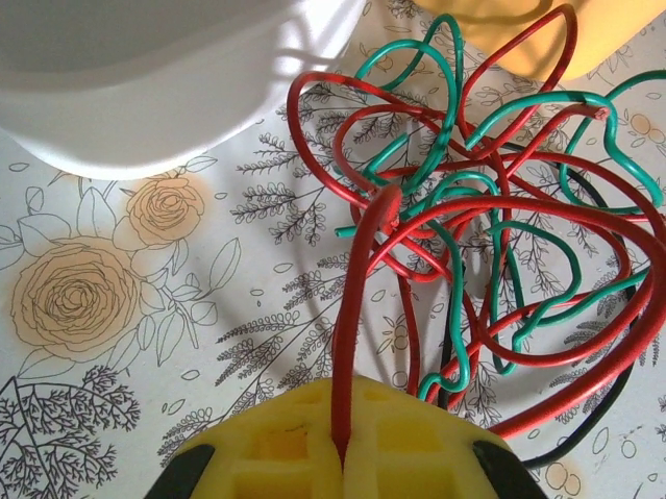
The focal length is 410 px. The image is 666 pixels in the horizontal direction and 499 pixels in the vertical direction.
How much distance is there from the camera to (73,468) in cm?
11.9

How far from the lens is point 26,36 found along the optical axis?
6.34 inches

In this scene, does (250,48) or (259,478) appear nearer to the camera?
(259,478)

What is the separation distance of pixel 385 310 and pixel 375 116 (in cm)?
8.7

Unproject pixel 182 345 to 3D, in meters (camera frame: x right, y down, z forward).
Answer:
(-0.050, 0.032, 0.135)

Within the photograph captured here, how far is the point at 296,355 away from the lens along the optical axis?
0.140 m

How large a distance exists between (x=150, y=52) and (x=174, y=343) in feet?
0.288

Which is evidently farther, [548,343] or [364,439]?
[548,343]

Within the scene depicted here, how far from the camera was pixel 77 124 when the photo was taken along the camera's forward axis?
0.330 feet

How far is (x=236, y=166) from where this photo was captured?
16.0 centimetres

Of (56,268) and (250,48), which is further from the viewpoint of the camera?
(56,268)

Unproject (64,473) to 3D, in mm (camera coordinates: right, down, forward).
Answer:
(-78, 65, 118)

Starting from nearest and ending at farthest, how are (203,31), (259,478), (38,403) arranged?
1. (259,478)
2. (203,31)
3. (38,403)

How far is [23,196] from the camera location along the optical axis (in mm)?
143

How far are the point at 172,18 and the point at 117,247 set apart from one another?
106 millimetres

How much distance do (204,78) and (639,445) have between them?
0.640 ft

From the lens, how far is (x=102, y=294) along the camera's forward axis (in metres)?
0.136

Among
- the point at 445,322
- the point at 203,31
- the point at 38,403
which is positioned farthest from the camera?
the point at 445,322

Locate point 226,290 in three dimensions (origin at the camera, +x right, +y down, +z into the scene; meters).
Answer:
(-0.037, 0.014, 0.143)

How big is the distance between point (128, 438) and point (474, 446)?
4.25 inches

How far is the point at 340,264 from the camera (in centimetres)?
15.4

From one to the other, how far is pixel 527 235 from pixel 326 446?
14.2 cm

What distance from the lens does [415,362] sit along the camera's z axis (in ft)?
0.473
